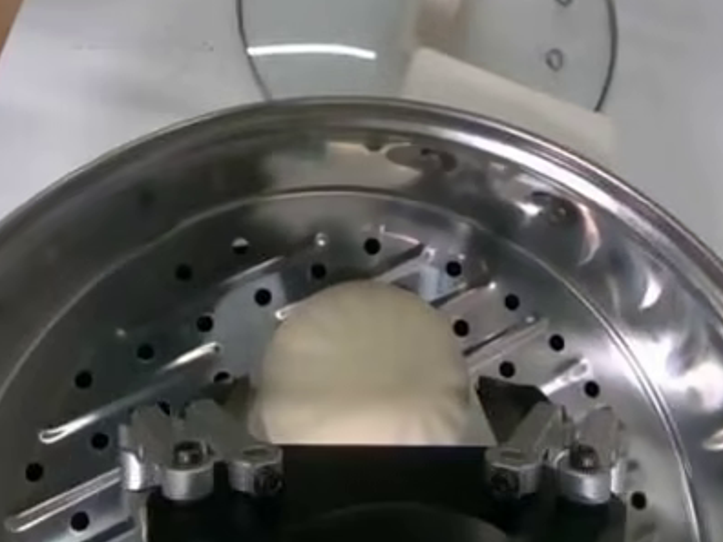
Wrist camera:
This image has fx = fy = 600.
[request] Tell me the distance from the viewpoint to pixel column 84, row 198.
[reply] Roughly 6.7 inches.
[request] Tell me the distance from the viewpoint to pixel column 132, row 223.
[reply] Roughly 9.2 inches.
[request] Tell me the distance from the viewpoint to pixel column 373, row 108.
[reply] Roughly 7.7 inches.
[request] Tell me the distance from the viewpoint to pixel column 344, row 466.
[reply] Roughly 6.0 inches.
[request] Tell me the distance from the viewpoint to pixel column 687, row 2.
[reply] Roughly 18.8 inches.
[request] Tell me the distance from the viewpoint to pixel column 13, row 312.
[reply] Roughly 7.5 inches.
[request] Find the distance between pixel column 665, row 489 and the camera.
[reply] Roughly 8.7 inches.
